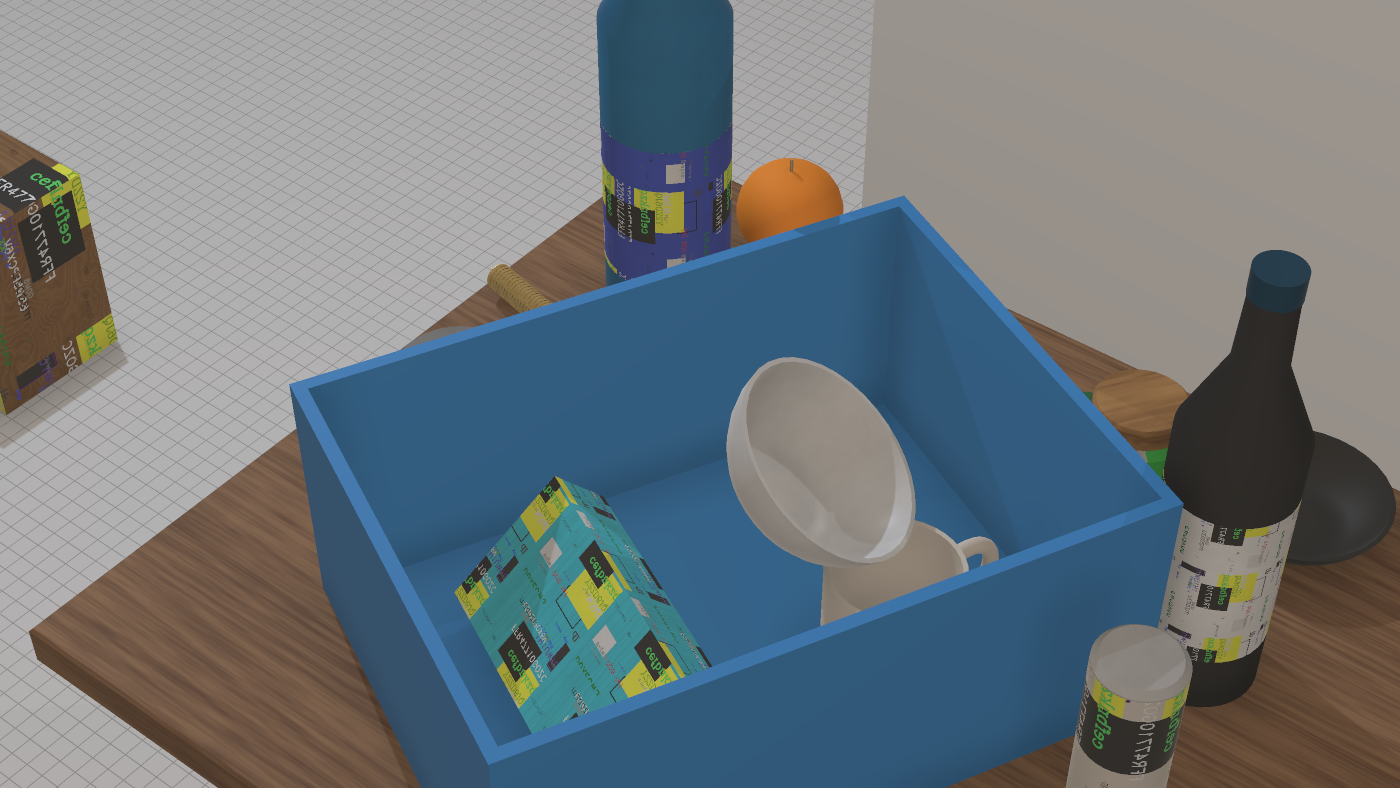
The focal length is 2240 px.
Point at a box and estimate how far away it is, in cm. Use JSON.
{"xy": [574, 611], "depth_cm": 126.3}
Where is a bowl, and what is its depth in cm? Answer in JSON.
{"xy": [819, 466], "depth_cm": 131.7}
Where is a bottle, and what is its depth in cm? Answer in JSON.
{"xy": [1239, 487], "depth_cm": 119.0}
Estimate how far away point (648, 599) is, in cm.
125.5
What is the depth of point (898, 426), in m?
1.484
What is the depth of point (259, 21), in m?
3.439
